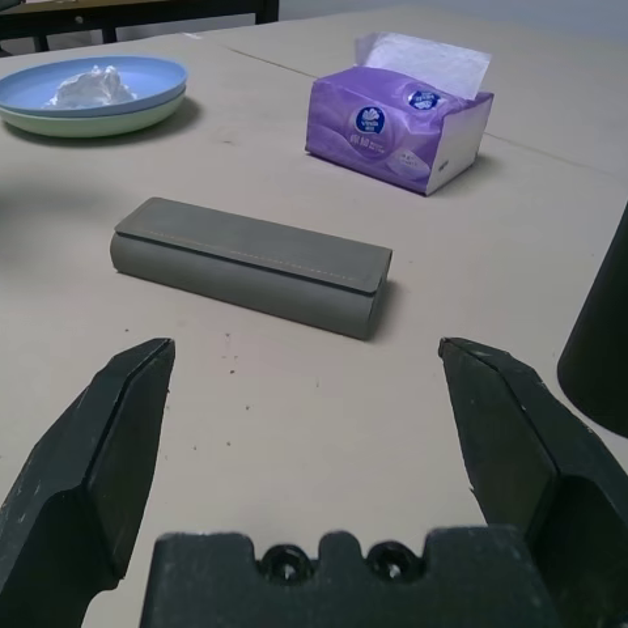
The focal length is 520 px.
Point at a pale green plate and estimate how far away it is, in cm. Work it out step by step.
Pixel: (122, 123)
Endpoints: (6, 122), (171, 113)
Size in pixels = √((171 − 6)² + (122 − 113)²) = 165 px
Physical size ≈ 14.5 cm
Depth = focal length × physical size / size in pixels = 520 × 14.5 / 165 = 45.7 cm
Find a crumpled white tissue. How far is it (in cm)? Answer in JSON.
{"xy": [96, 87], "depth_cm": 44.8}
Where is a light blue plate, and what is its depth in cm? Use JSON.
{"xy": [24, 87], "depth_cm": 51.6}
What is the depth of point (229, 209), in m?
0.362
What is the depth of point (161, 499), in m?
0.185
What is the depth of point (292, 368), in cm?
24.1
